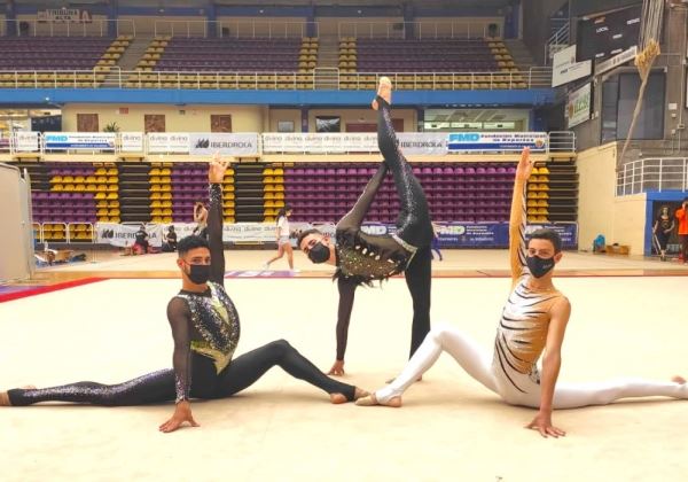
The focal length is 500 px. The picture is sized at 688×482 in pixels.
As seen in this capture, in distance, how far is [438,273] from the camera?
35.7 feet

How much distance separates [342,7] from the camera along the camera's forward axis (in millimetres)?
29266

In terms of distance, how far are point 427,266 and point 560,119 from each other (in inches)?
869

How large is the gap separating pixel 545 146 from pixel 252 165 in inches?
464

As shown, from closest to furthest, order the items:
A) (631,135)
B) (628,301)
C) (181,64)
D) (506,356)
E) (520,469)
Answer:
1. (520,469)
2. (506,356)
3. (628,301)
4. (631,135)
5. (181,64)

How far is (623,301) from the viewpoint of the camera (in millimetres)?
7125

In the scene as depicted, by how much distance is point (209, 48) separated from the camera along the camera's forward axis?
86.4 feet

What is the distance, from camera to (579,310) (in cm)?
646

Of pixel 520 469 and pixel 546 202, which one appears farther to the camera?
pixel 546 202

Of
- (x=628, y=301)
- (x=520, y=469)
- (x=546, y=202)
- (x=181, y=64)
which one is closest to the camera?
(x=520, y=469)

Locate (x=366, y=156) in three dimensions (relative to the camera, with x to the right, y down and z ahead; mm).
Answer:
(894, -3370, 19812)

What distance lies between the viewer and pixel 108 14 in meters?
28.7

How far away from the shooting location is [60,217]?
794 inches

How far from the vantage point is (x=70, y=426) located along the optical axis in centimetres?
273

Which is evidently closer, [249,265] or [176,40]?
[249,265]

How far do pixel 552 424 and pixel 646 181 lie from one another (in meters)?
16.0

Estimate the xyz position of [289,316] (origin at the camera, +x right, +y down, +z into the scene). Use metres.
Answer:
(-0.68, 0.94, 6.21)

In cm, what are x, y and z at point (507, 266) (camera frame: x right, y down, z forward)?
(406, 64, 1230)

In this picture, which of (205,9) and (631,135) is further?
(205,9)

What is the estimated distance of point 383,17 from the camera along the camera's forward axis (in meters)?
29.2

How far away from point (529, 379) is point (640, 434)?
589 millimetres

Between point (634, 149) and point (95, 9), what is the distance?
94.8 feet

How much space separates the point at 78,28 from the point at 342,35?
15.3 m
